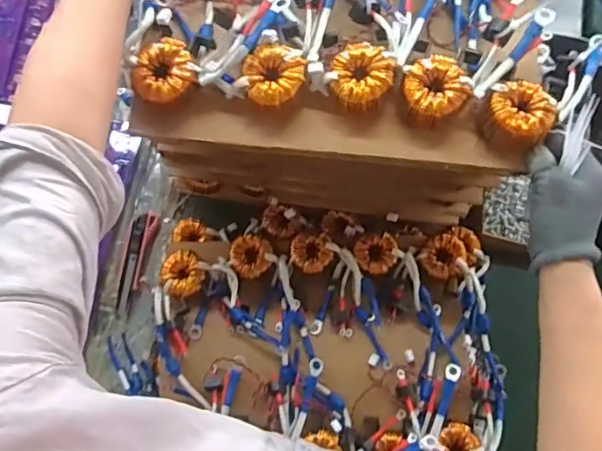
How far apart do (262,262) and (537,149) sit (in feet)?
1.146

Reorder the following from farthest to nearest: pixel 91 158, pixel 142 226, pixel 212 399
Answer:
1. pixel 142 226
2. pixel 212 399
3. pixel 91 158

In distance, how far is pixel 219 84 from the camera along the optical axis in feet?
1.588

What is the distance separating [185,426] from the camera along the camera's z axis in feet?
1.130

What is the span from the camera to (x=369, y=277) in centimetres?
69.4

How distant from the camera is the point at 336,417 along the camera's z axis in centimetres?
66.1

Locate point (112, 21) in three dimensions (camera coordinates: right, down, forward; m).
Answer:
(-0.166, -0.181, 0.454)

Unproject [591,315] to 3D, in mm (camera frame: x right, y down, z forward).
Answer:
(243, 76, 453)

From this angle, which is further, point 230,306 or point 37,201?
point 230,306

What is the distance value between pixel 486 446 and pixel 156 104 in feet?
1.776

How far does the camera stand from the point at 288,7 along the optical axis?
496 millimetres

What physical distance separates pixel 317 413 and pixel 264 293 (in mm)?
166

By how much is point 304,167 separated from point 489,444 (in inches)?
16.00

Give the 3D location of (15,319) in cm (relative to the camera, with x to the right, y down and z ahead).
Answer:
(-16.5, 5.5, 29.4)

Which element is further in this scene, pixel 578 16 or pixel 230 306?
pixel 578 16

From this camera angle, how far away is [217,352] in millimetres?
674

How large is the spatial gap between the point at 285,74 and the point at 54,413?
1.106 feet

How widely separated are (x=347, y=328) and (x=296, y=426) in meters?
0.138

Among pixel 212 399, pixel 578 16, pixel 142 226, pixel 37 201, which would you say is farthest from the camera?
pixel 578 16

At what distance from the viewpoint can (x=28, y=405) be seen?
0.817ft

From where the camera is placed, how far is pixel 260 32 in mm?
485

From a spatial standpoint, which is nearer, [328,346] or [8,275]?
[8,275]

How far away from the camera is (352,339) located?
2.271 feet
